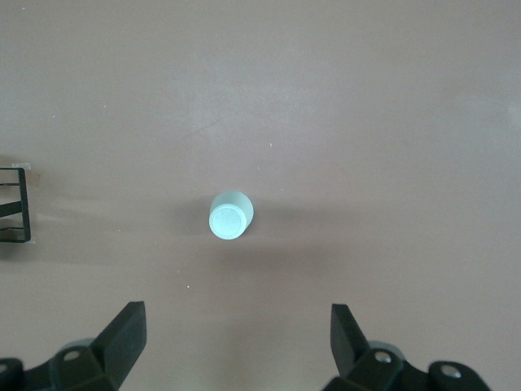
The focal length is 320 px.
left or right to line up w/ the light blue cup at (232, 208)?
left

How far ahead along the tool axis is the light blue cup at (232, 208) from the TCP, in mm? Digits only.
314

